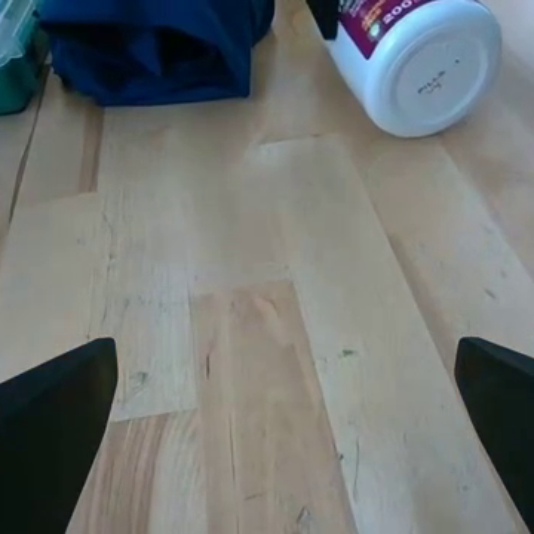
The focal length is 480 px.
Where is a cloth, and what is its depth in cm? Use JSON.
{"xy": [144, 52], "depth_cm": 27.7}
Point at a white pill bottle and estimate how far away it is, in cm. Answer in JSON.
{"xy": [414, 49], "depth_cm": 20.3}
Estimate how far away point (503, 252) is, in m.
0.195
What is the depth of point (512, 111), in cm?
25.1
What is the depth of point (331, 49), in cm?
24.4
